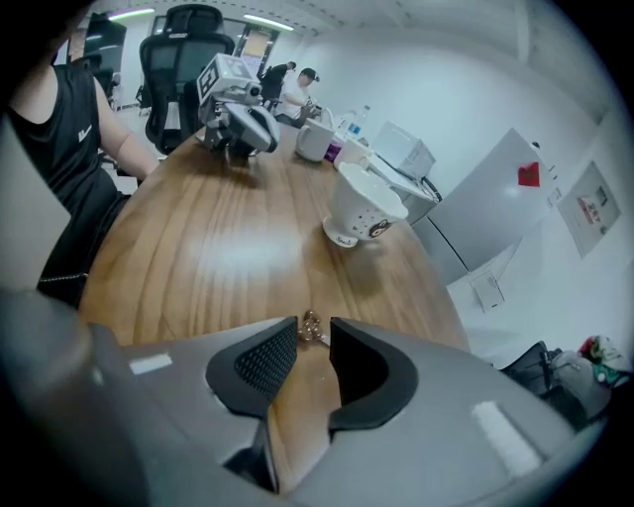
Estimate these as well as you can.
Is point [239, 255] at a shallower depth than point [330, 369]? nope
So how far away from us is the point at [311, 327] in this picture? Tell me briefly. About 12.8 centimeters from the camera.
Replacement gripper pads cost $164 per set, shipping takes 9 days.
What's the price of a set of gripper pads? $164
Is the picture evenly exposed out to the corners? No, the corners go dark from the fisheye lens vignetting.
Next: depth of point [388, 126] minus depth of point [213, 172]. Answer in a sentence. Point [388, 126] sits 55.5 centimeters further back.
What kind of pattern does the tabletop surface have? Wood grain
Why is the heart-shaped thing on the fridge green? It's not green, it's red.
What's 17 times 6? 102
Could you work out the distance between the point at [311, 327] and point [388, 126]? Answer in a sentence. The distance is about 116.2 centimeters.
